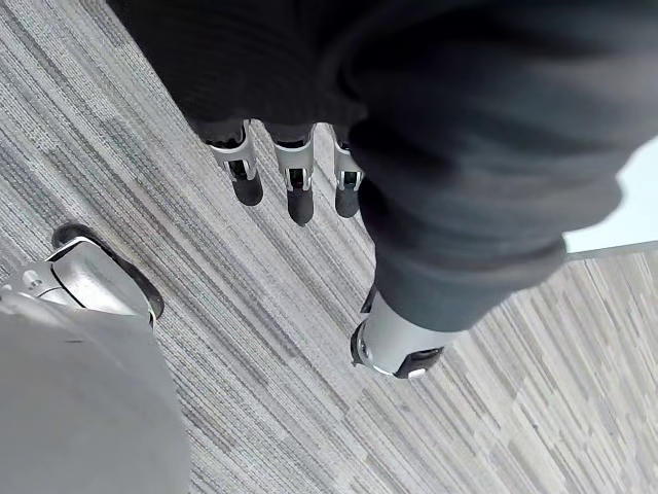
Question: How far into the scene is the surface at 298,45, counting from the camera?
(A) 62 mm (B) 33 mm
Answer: (A) 62 mm

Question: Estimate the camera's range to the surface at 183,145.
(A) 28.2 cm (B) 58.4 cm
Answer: (B) 58.4 cm

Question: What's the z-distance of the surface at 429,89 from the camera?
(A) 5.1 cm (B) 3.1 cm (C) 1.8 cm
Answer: (A) 5.1 cm

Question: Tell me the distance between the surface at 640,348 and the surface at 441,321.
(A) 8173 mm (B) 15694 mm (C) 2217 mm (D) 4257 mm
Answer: (C) 2217 mm

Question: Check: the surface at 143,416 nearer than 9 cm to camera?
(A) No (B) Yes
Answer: (A) No

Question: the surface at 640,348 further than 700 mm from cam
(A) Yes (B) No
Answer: (A) Yes

